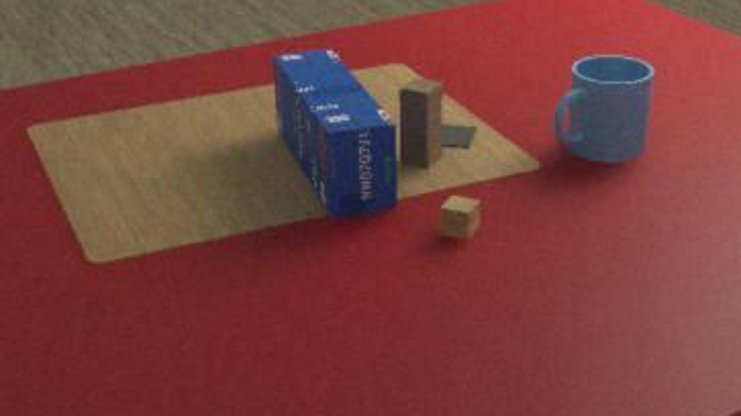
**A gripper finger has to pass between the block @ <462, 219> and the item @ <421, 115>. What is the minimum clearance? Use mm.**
approx. 105 millimetres

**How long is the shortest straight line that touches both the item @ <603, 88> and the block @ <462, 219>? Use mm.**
approx. 146 millimetres

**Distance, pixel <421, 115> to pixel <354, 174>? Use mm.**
approx. 113 millimetres

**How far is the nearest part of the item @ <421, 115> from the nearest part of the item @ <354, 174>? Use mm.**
approx. 32 millimetres

